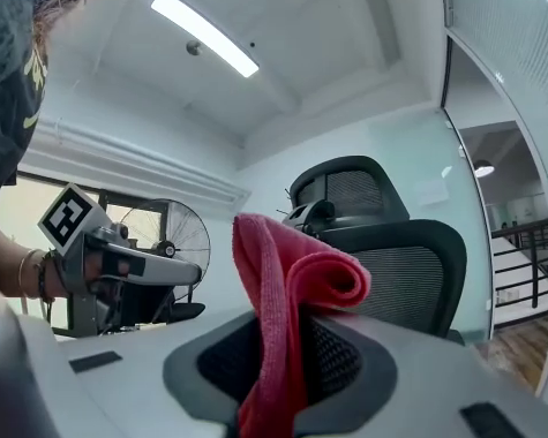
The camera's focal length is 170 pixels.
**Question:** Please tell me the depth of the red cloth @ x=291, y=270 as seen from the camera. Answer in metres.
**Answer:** 0.09

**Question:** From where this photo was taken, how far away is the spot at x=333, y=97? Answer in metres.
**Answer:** 2.14

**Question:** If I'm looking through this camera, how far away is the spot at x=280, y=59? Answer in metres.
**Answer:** 1.86

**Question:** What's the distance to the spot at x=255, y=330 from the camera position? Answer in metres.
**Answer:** 0.08

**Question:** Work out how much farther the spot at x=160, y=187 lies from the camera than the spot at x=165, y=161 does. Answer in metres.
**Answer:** 0.35

